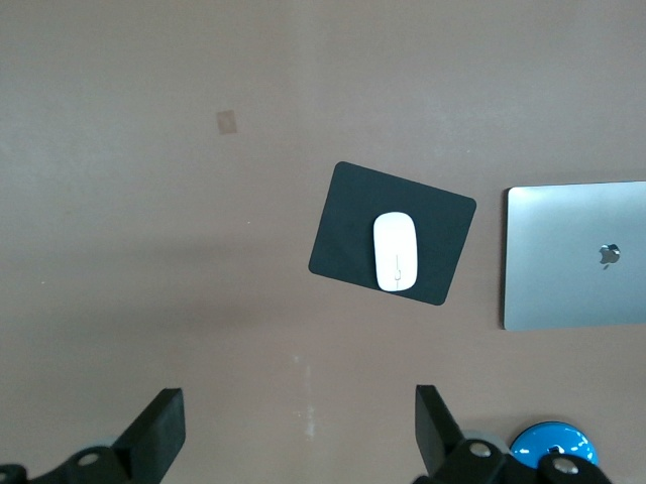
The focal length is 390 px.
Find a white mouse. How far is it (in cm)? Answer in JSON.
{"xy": [396, 239], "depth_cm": 53.9}
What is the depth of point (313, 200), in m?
0.545
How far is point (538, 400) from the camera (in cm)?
60.6
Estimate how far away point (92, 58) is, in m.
0.505
